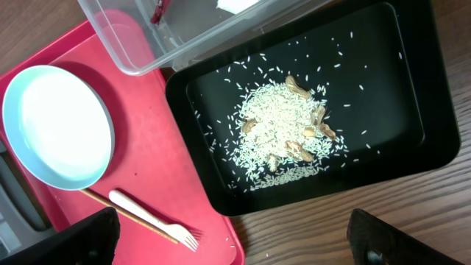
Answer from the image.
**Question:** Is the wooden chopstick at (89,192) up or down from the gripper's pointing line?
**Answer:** In the gripper's own frame, the vertical direction toward the wooden chopstick at (89,192) is down.

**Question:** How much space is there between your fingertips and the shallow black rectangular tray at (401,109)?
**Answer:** 258 mm from the fingertips.

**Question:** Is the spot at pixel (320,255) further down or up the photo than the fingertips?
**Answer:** In the photo, the spot at pixel (320,255) appears further down.

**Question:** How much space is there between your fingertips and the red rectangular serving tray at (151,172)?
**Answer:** 281 mm from the fingertips.

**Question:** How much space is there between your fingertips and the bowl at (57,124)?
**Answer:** 376 mm from the fingertips.

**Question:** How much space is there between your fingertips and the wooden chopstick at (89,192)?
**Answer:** 365 mm from the fingertips.

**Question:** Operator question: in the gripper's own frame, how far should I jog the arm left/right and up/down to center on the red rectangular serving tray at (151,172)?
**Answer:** It's 121 mm to the left and 127 mm down in the gripper's frame.

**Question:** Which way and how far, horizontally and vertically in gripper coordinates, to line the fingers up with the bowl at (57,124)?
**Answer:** The in-plane displacement from the gripper axis to the bowl at (57,124) amounts to 267 mm to the left and 67 mm down.

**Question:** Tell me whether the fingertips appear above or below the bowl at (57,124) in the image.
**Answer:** The fingertips appear below the bowl at (57,124) in the image.

